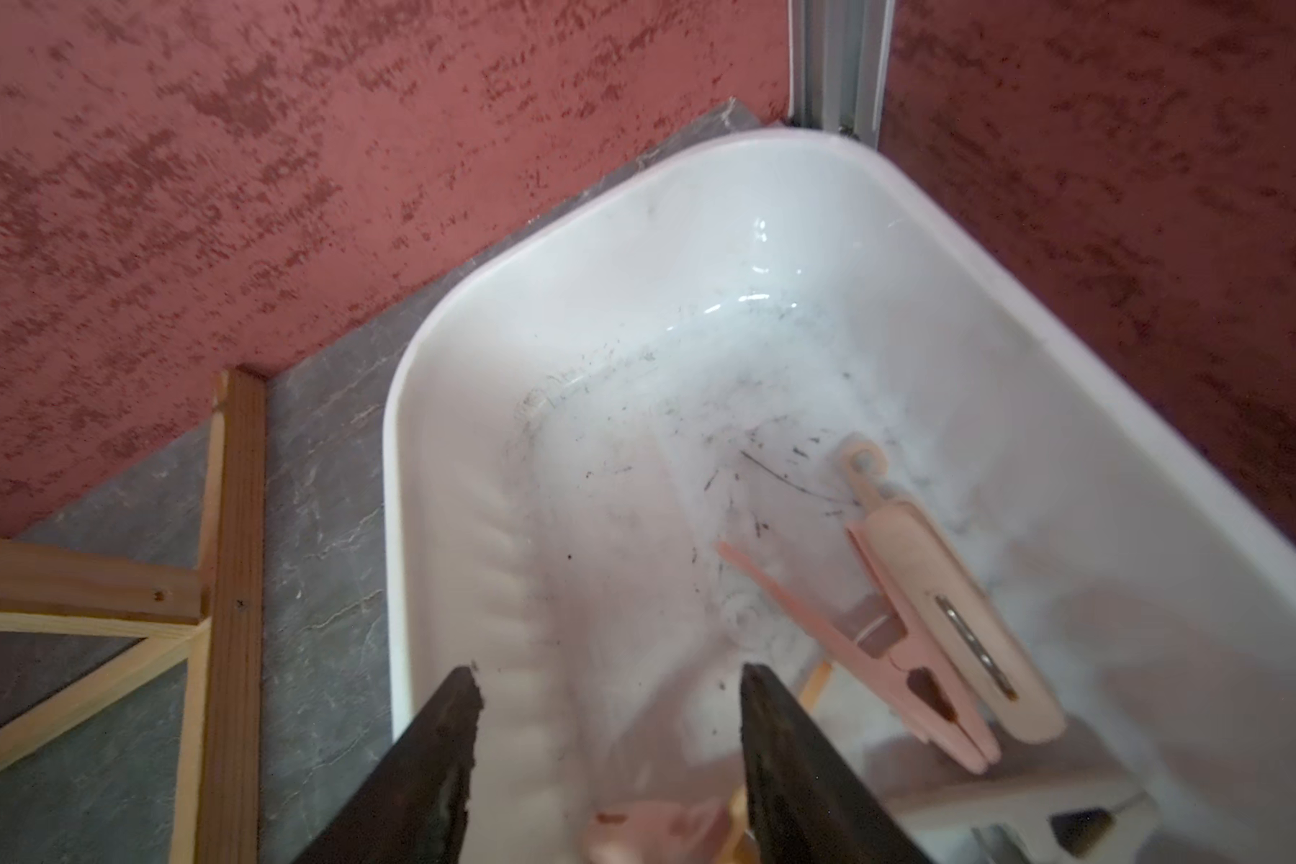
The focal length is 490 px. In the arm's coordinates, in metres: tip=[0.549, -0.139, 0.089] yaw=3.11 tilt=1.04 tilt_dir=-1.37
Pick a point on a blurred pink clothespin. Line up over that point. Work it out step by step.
Blurred pink clothespin: pixel (644, 824)
Spot straight below the gripper: (686, 712)
Gap right in the image ~ -0.012 m
Gap up in the image ~ -0.025 m
Image right, in the arm's axes = (cos(yaw), sin(yaw)) = (cos(3.11), sin(3.11)) = (-1.000, 0.032)
Image up, in the arm's axes = (-sin(yaw), cos(yaw)) = (-0.032, -1.000)
Move = gap right * image right + gap up * image up = -0.012 * (-1.000, 0.032) + (-0.025) * (-0.032, -1.000) = (0.013, 0.025) m
Goal = tip + move = (0.549, -0.139) + (0.013, 0.025) = (0.562, -0.114) m
Distance to move = sqrt(0.013**2 + 0.025**2) = 0.028 m
Already lined up (within 0.02 m)? 0.028 >= 0.02, so no
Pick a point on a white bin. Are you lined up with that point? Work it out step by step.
White bin: pixel (400, 418)
Spot straight below the gripper: (686, 712)
Gap right in the image ~ -0.077 m
Gap up in the image ~ 0.079 m
Image right, in the arm's axes = (cos(yaw), sin(yaw)) = (cos(3.11), sin(3.11)) = (-1.000, 0.032)
Image up, in the arm's axes = (-sin(yaw), cos(yaw)) = (-0.032, -1.000)
Move = gap right * image right + gap up * image up = -0.077 * (-1.000, 0.032) + 0.079 * (-0.032, -1.000) = (0.074, -0.081) m
Goal = tip + move = (0.549, -0.139) + (0.074, -0.081) = (0.623, -0.220) m
Distance to move = sqrt(0.074**2 + (-0.081)**2) = 0.110 m
Lined up (within 0.02 m)? 0.110 >= 0.02, so no
